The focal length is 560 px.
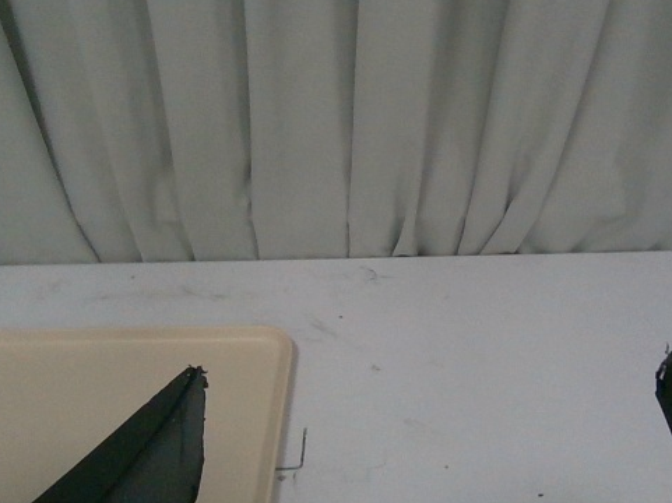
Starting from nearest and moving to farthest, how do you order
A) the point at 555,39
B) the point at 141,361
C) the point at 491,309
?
1. the point at 555,39
2. the point at 141,361
3. the point at 491,309

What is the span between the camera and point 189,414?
0.303ft

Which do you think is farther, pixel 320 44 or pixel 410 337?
pixel 410 337

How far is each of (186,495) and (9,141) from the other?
52.7 cm

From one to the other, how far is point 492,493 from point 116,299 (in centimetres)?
40.0

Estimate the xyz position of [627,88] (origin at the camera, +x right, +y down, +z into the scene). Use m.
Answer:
(0.263, -0.147, 0.484)

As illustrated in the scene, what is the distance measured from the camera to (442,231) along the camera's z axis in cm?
59.6

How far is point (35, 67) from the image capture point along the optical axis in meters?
0.49

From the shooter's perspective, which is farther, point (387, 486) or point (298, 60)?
point (298, 60)

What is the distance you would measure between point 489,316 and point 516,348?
0.05 meters

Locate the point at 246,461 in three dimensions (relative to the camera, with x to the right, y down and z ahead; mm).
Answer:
(-63, 148, 395)

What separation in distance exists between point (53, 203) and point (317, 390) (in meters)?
0.33

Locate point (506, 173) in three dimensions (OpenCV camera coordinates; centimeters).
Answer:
(16.8, -7.6, 53.9)

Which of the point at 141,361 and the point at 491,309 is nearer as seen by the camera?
the point at 141,361

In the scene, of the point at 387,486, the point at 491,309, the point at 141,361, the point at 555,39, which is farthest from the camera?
the point at 491,309

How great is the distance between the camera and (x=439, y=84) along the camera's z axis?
1.595 ft

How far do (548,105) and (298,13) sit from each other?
0.768 feet

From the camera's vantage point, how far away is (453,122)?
51.6cm

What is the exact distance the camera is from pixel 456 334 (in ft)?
1.66

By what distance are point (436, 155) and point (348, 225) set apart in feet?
0.39

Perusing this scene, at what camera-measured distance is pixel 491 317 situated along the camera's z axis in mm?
525

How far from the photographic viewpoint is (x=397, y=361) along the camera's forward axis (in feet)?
1.57

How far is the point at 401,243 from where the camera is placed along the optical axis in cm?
60.1
